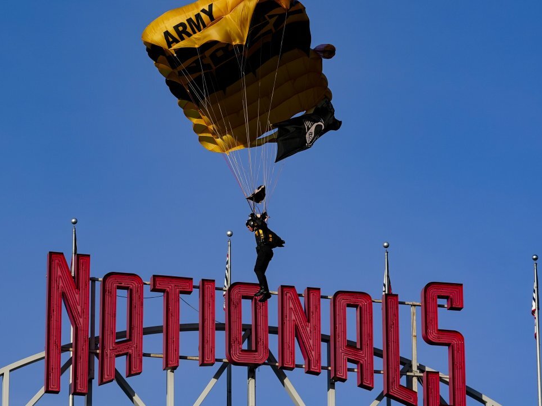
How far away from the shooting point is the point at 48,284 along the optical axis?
5984 centimetres

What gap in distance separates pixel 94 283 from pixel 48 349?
290 cm

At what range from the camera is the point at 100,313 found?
6004 cm

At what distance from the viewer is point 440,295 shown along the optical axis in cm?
6347

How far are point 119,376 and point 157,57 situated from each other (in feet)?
34.2

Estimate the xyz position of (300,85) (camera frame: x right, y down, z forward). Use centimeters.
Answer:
(97, -394, 6348)

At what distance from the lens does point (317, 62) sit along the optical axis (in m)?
63.3

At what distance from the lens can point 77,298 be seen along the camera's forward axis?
60.2 meters

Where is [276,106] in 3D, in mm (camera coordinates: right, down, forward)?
(199, -3249, 63630)

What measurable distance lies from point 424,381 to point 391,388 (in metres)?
1.19

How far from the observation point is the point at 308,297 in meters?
62.7

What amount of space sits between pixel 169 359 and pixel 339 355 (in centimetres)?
583

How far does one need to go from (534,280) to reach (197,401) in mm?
12708

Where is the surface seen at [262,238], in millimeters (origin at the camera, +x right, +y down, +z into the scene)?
(-271, 1110, 58719)

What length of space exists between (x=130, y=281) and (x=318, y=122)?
28.1ft

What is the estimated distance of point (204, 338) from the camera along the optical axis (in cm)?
6101

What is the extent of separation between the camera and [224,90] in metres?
63.0

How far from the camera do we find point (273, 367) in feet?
202
